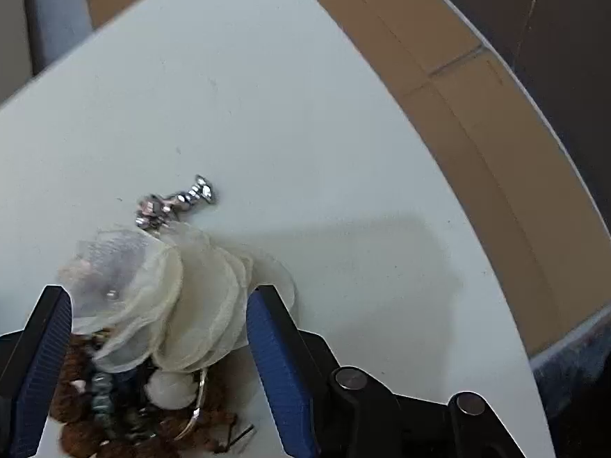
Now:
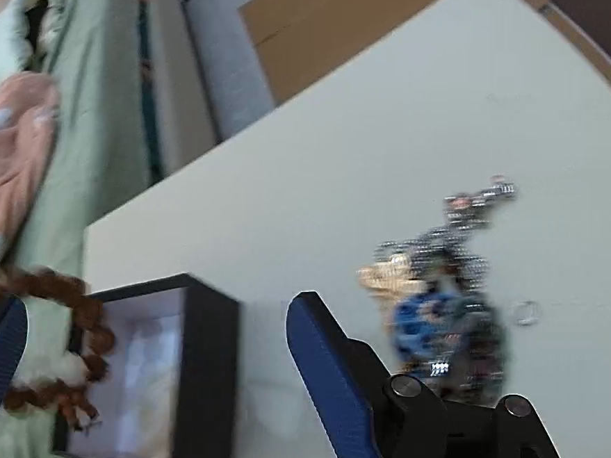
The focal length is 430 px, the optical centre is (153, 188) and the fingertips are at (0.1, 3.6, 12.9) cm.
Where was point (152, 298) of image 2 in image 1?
out of view
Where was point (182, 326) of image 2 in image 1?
out of view
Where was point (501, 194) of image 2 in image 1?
[197, 198]
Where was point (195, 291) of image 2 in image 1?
out of view
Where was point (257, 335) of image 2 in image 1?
out of view
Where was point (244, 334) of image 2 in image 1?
out of view
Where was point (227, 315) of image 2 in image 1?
out of view
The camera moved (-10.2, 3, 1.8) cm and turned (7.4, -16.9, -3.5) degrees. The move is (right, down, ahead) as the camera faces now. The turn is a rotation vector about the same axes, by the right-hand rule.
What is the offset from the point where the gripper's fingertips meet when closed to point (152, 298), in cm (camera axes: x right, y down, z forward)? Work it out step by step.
Match in image 1: out of view, so can't triangulate
Depth by eye ≈ 25.7 cm
Right of the camera = (x − centre x) × depth / focal length = (152 − 153) × 25.7 / 430 = -0.1 cm
Down from the camera = (y − centre y) × depth / focal length = (298 − 188) × 25.7 / 430 = 6.6 cm
From the fingertips = (right, down, depth) − fingertips = (-0.1, 6.6, 25.7) − (0.1, 3.6, 12.9) = (-0.2, 3.0, 12.8) cm
Between the fingers? no
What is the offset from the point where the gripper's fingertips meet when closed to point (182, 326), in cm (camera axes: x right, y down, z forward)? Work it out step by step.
Match in image 1: out of view, so can't triangulate
Depth by eye ≈ 21.6 cm
Right of the camera ≈ 1.5 cm
Down from the camera ≈ 7.2 cm
From the fingertips = (right, down, depth) − fingertips = (1.5, 7.2, 21.6) − (0.1, 3.6, 12.9) = (1.4, 3.6, 8.7) cm
Between the fingers? no
